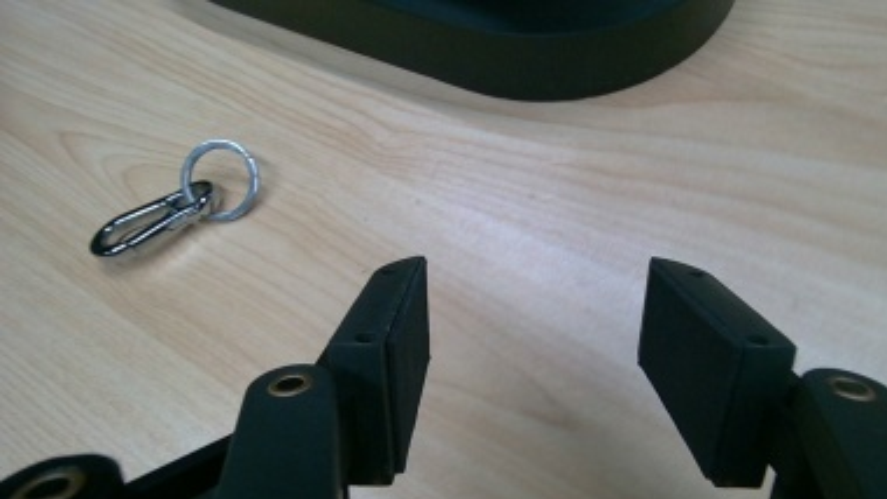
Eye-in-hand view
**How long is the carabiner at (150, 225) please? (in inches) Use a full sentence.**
The span of the carabiner at (150, 225) along its longest direction is 2 inches.

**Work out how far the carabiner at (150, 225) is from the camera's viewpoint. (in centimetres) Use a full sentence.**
The z-distance from the camera to the carabiner at (150, 225) is 18 centimetres.

